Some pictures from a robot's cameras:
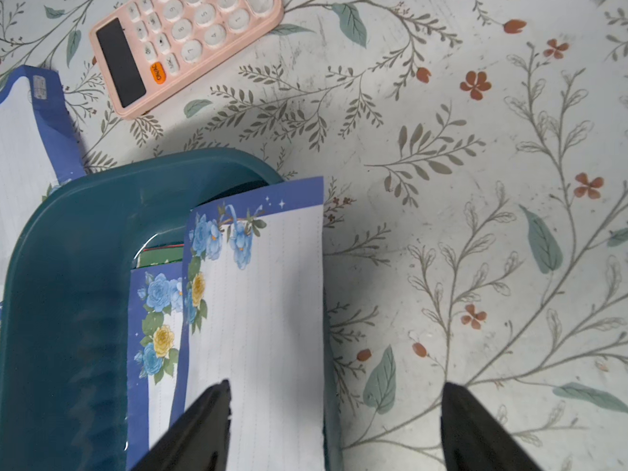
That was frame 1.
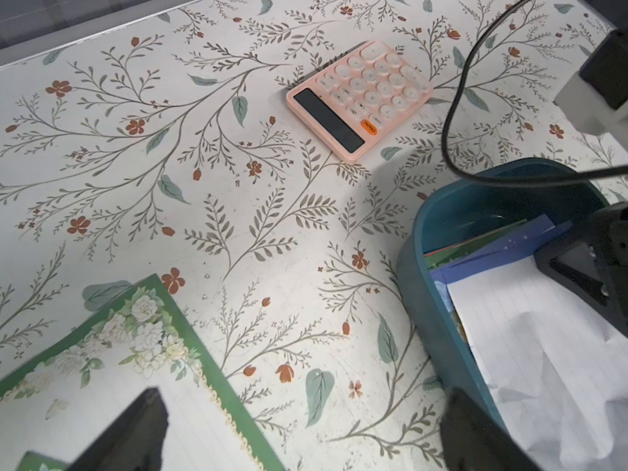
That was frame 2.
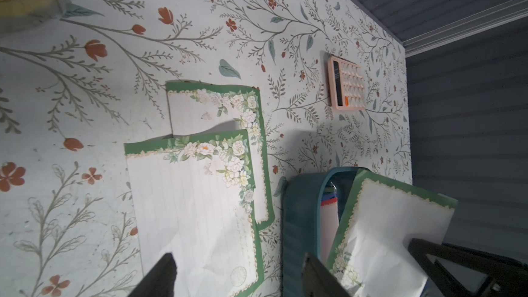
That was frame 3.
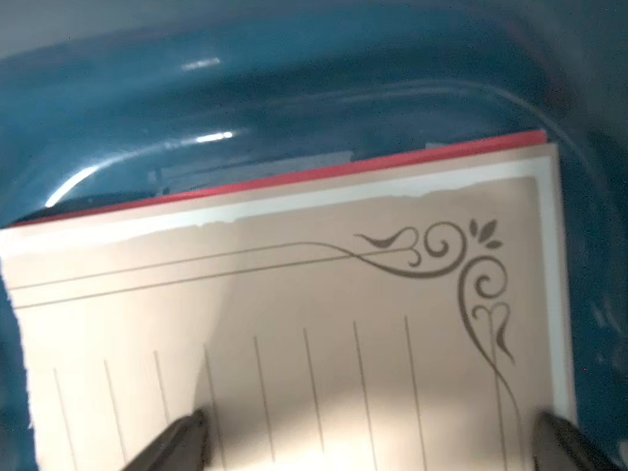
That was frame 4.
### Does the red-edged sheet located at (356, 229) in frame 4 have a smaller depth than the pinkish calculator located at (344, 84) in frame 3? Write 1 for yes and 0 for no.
1

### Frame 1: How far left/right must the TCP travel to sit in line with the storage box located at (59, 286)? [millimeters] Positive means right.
-161

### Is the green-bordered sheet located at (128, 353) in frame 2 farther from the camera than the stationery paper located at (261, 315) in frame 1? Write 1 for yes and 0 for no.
1

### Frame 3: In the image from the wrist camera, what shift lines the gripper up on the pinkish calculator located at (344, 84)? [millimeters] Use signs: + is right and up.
[194, 17]

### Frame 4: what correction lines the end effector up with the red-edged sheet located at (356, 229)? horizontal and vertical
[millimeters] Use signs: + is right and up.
[-5, 44]

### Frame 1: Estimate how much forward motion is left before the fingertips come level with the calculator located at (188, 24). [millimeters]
203

